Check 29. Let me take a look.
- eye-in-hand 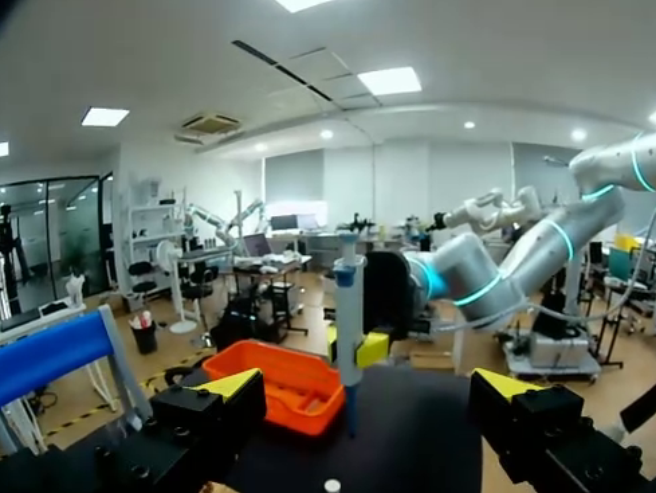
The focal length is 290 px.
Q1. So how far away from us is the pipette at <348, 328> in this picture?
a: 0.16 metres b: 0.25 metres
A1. b: 0.25 metres

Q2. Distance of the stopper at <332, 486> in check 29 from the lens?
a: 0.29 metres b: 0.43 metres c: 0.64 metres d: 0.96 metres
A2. a: 0.29 metres

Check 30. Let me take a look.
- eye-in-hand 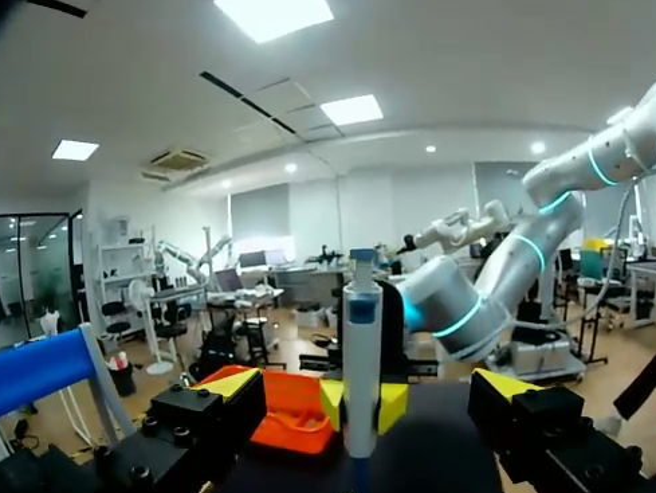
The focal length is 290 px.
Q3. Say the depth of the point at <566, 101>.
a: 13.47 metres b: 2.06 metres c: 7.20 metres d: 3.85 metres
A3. b: 2.06 metres

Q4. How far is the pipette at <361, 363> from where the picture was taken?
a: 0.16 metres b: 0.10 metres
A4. a: 0.16 metres

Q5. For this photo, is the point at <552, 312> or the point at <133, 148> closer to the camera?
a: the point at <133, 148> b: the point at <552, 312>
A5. b: the point at <552, 312>

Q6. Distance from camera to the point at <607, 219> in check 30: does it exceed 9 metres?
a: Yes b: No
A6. b: No

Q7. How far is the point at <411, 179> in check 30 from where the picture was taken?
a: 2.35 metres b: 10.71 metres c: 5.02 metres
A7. c: 5.02 metres

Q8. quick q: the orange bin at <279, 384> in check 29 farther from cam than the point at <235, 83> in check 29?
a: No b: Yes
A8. a: No

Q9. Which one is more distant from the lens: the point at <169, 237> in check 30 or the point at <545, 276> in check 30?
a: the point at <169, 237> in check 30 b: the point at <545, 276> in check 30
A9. a: the point at <169, 237> in check 30

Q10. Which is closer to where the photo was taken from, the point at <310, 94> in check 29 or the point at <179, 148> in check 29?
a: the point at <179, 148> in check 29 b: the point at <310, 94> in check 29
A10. b: the point at <310, 94> in check 29

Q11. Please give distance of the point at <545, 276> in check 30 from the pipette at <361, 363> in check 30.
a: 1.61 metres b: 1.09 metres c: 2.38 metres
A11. c: 2.38 metres

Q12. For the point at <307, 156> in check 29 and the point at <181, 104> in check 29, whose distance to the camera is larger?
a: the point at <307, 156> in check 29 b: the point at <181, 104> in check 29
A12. a: the point at <307, 156> in check 29

